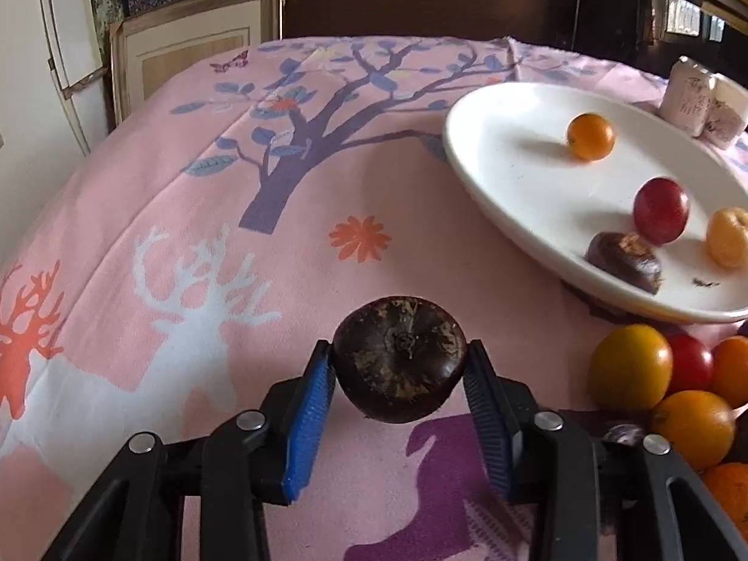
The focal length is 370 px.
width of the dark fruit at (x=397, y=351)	40 mm
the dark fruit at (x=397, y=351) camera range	105 mm
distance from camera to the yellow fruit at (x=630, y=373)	113 mm
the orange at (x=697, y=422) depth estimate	95 mm
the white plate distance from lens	217 mm
